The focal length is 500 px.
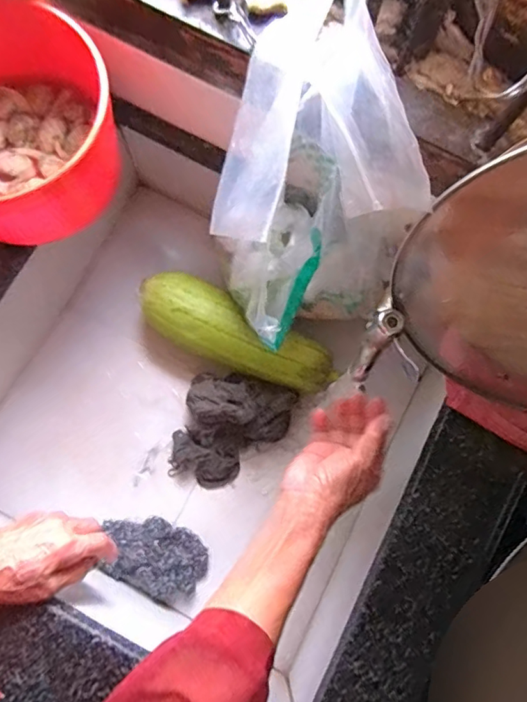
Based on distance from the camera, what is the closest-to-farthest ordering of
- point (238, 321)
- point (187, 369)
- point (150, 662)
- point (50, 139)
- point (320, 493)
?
point (150, 662) < point (320, 493) < point (50, 139) < point (238, 321) < point (187, 369)

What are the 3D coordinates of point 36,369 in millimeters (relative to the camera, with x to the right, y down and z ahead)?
(-304, 24, 674)

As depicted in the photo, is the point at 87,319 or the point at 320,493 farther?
the point at 87,319

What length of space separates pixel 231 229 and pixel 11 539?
1.077 ft

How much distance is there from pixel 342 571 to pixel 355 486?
0.24 metres

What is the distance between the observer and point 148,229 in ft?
2.39

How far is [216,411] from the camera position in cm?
60.6

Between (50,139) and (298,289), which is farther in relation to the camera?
(50,139)

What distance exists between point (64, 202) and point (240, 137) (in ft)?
0.68

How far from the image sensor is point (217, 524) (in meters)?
0.63

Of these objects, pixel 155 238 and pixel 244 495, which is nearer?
pixel 244 495

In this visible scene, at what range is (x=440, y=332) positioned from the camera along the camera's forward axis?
1.656ft

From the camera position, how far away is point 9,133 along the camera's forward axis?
524 mm

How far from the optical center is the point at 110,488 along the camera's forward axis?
0.64 meters

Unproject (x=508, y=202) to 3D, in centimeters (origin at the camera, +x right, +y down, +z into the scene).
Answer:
(16.4, -10.0, 33.6)

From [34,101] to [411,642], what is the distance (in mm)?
657

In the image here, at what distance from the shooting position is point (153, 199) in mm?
726

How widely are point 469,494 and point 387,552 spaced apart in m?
0.10

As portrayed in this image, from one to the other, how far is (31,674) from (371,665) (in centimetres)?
29.3

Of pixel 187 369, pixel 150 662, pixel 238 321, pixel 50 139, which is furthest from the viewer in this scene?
pixel 187 369

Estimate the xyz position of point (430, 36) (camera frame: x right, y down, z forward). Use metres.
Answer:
(0.131, -0.246, 0.393)

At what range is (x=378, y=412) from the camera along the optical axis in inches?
18.82

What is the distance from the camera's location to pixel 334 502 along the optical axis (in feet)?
1.39
